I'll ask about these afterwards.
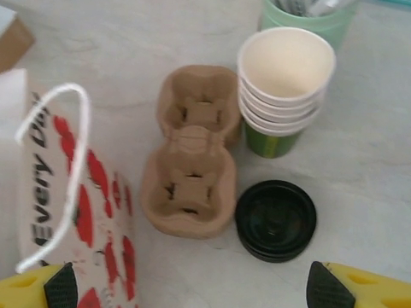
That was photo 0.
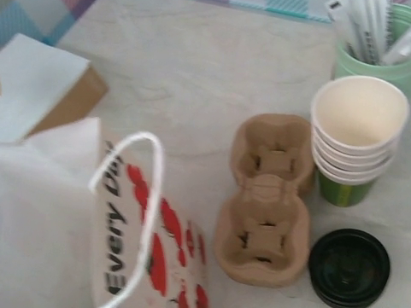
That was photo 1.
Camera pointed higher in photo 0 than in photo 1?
No.

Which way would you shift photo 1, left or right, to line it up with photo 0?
Left.

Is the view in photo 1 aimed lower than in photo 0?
No.

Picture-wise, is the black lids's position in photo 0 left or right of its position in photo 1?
Left.

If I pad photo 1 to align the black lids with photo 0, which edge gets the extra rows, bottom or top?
Bottom.

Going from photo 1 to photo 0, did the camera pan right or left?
Right.

